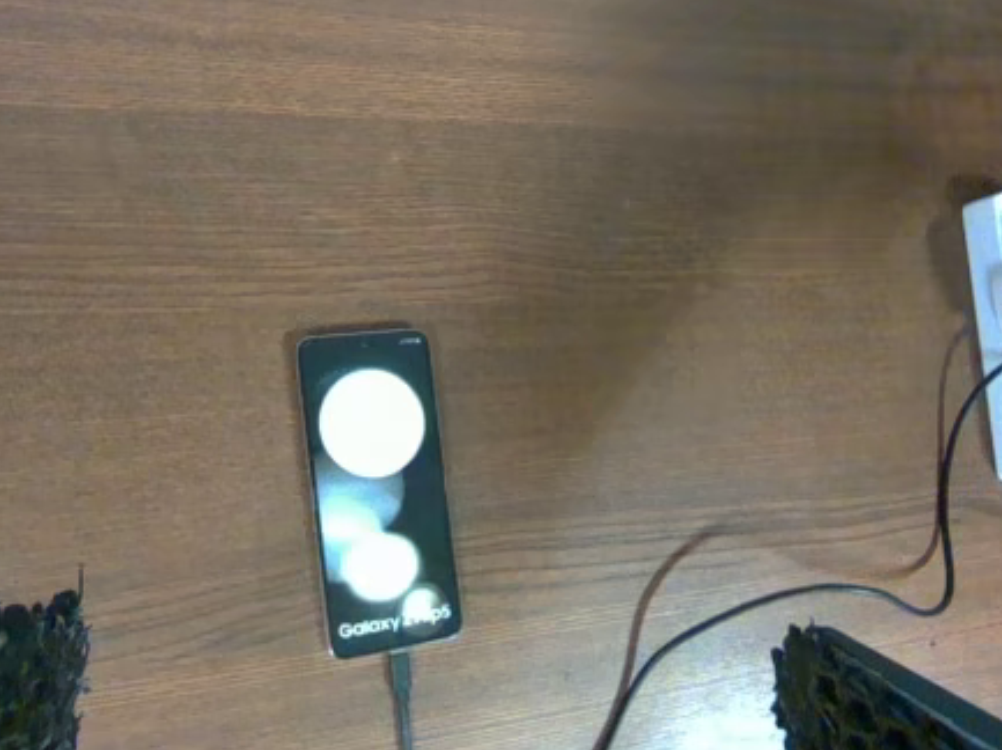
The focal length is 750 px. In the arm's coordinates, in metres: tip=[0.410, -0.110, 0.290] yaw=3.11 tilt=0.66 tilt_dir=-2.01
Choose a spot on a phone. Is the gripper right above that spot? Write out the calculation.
Phone: pixel (380, 508)
Where the gripper would land: (266, 541)
Gap right in the picture ≈ 0.057 m
Gap up in the picture ≈ 0.018 m
Picture right, in the arm's axes = (cos(yaw), sin(yaw)) = (cos(3.11), sin(3.11)) = (-1.000, 0.032)
Picture up, in the arm's axes = (-sin(yaw), cos(yaw)) = (-0.032, -1.000)
Move = gap right × picture right + gap up × picture up = 0.057 × (-1.000, 0.032) + 0.018 × (-0.032, -1.000) = (-0.058, -0.016) m
Goal = tip + move = (0.410, -0.110) + (-0.058, -0.016) = (0.352, -0.126) m
Distance to move = √((-0.058)² + (-0.016)²) = 0.060 m
Lined up (within 0.02 m)? 0.060 ≥ 0.02, so no
